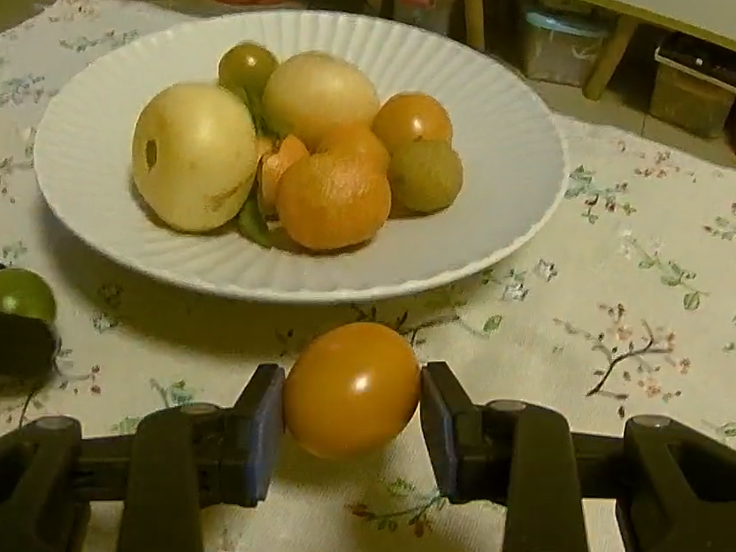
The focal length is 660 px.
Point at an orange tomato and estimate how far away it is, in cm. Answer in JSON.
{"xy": [354, 387], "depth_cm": 13.5}
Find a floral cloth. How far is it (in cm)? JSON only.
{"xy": [683, 288], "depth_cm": 25.0}
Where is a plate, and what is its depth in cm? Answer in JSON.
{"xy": [506, 133], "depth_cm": 27.8}
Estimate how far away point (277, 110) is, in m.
0.27
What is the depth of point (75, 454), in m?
0.08
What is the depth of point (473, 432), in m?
0.10
